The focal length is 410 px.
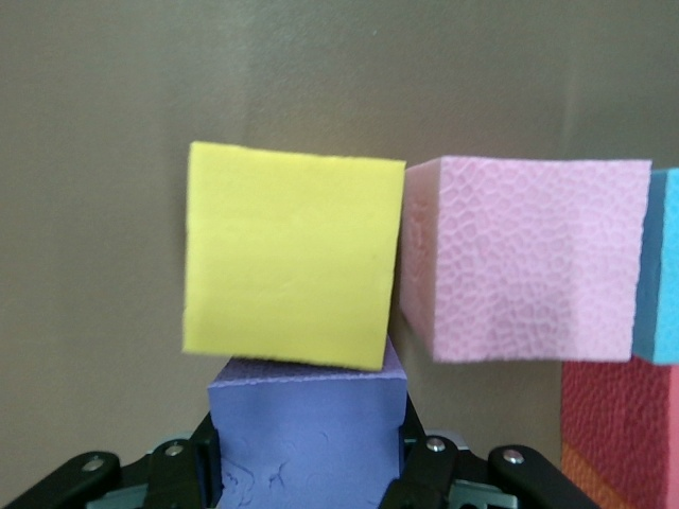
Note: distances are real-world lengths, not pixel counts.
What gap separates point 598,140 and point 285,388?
0.162m

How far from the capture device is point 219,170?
0.112 meters

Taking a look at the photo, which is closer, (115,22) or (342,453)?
(342,453)

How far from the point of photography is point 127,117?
0.547 feet

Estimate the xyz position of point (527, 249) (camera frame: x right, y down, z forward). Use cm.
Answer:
(5.2, -0.2, 11.5)

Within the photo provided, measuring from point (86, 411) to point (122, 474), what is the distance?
97mm

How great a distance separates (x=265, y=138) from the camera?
0.169 meters

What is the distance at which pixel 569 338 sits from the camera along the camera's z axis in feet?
0.389

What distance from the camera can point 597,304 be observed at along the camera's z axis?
0.117 metres

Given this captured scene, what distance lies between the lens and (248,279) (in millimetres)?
116

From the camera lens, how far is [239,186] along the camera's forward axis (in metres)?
0.113

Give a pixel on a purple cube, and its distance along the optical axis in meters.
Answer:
(308,431), 0.125 meters

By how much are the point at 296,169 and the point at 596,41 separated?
0.471ft

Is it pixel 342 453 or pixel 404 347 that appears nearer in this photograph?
pixel 342 453

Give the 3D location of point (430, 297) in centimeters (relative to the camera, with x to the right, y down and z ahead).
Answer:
(2.6, 1.2, 12.3)

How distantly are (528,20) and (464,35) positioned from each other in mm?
27

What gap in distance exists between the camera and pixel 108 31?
0.531 feet

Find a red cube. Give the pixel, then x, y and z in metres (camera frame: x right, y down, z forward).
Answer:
(621, 424), at (0.103, 0.062, 0.150)
